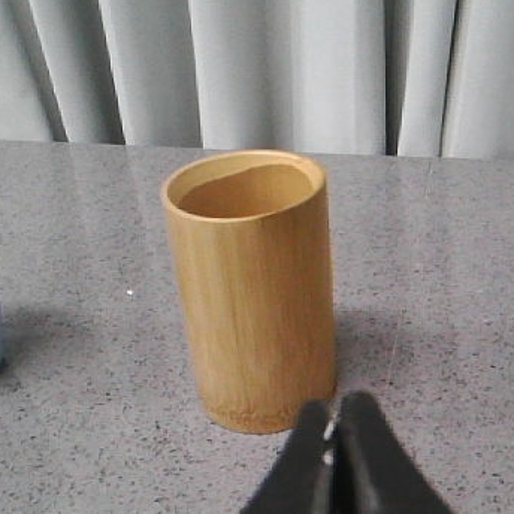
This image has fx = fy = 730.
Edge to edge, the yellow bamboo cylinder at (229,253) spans 7.3 cm.
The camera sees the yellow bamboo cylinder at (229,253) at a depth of 32.7 cm.
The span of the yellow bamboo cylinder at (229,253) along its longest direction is 14.8 cm.
